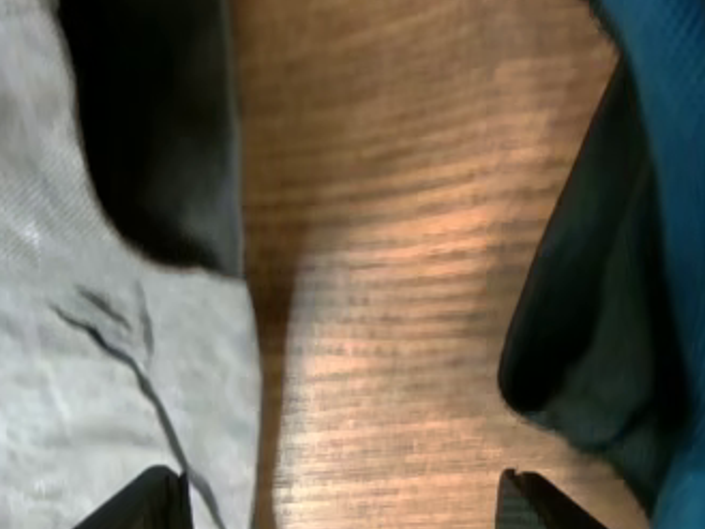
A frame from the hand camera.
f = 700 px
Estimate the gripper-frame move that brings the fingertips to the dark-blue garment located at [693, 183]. right by 43 mm, up by 43 mm, forward by 9 mm
